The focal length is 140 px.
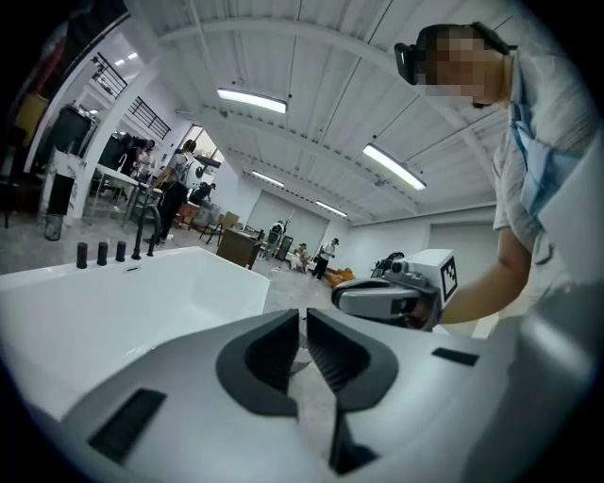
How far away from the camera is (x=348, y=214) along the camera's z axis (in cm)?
491.3

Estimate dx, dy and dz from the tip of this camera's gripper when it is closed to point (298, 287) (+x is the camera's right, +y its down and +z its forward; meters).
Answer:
(-0.108, 1.082, 3.227)

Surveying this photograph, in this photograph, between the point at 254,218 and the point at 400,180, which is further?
the point at 254,218

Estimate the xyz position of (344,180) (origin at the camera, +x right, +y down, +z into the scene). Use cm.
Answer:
(108.2, -153.8, 343.4)

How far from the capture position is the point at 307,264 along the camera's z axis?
5292 mm

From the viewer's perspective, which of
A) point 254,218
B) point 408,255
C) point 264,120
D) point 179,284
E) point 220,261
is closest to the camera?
point 179,284

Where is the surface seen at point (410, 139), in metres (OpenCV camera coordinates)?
(1.507, -1.427, 1.469)

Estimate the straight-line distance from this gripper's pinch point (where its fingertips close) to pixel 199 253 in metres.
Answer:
1.373

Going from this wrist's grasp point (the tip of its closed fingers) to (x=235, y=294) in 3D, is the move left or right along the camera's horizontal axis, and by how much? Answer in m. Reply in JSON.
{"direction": "left", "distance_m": 0.594}

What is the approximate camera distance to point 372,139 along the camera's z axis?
6.015 feet

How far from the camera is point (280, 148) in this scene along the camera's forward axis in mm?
3127

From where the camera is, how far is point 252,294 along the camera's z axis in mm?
1142

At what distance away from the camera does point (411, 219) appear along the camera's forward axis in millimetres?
3198

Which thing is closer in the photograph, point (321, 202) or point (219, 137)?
point (219, 137)

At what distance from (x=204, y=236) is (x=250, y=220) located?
1843mm

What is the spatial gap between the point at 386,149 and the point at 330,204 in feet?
9.468

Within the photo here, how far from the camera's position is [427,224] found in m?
2.653

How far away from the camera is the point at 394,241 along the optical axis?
139.52 inches

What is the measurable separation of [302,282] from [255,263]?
54.92 inches

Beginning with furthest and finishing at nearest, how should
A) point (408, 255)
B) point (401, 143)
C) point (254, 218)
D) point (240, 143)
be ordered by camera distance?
point (254, 218) > point (240, 143) > point (408, 255) > point (401, 143)

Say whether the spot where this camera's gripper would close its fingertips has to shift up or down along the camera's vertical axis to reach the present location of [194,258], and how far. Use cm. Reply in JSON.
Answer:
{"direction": "down", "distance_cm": 9.9}

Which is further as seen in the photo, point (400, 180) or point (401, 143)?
point (400, 180)

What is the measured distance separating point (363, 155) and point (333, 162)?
613 mm

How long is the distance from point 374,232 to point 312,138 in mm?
3522

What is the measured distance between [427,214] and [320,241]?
3.572 meters

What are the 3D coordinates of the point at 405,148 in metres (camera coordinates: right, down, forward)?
(1.558, -1.399, 1.670)

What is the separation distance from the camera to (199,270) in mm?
1084
